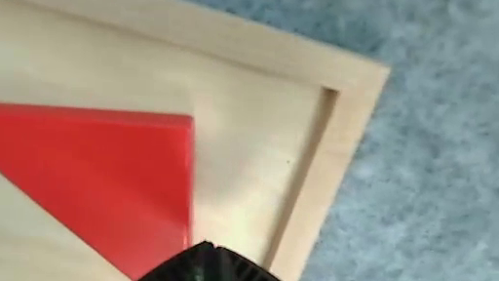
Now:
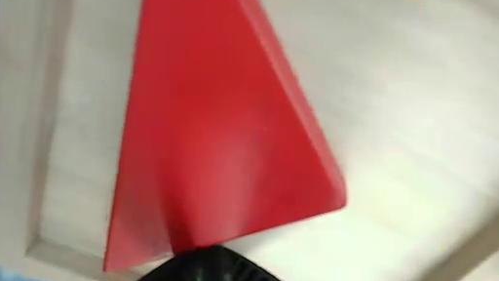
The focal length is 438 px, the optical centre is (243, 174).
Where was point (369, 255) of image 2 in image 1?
hidden
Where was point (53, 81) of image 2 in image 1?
out of view
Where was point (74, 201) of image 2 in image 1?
out of view
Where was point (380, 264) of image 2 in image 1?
hidden
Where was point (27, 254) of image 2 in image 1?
out of view
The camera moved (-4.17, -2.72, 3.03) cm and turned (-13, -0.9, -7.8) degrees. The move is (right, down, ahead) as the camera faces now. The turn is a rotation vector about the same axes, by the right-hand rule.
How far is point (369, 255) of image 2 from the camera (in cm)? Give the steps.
Match in image 1: hidden, so can't triangulate
Estimated depth ≈ 11.3 cm
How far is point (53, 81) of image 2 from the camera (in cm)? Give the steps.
Match in image 1: out of view, so can't triangulate
Estimated depth ≈ 9.2 cm
